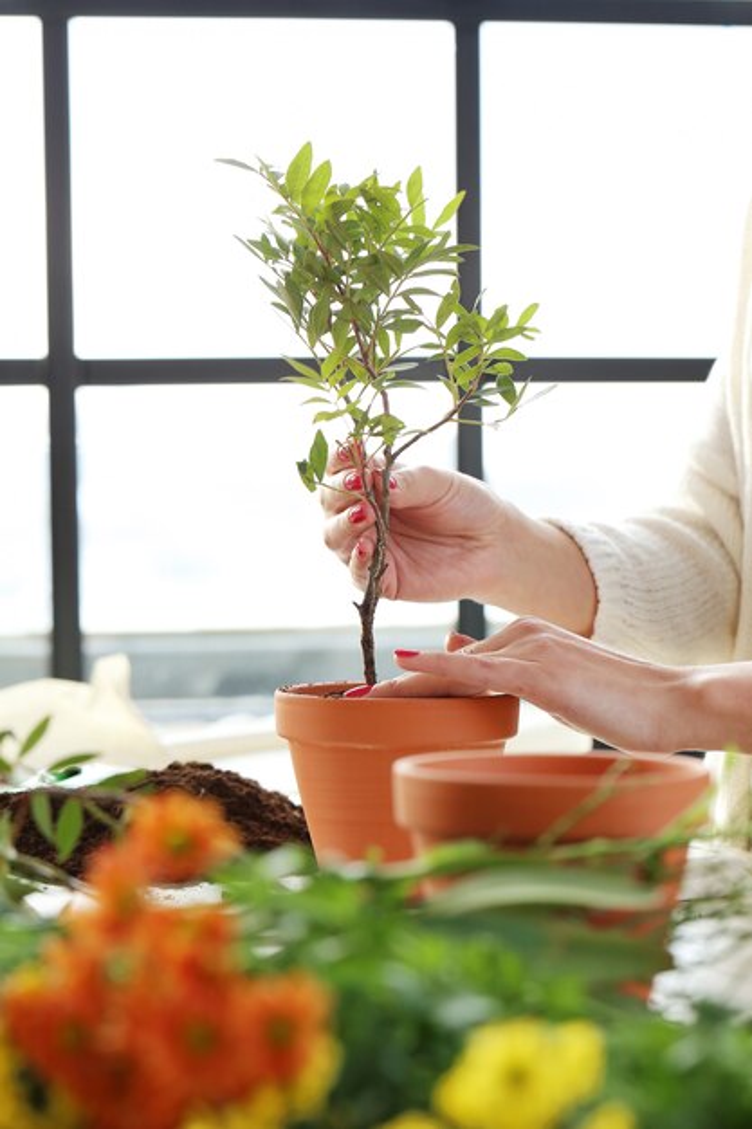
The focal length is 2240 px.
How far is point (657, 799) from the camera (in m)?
0.947
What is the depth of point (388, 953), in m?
0.826
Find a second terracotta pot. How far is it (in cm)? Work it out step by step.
Pixel: (545, 796)
Endpoints: (397, 799), (707, 789)
Size in pixels = √((707 - 397)² + (799 - 789)²) = 310 px
True size ≈ 13.1 cm
Depth = focal length × true size / size in pixels = 2240 × 13.1 / 310 = 94.7 cm
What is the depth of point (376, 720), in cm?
139.2
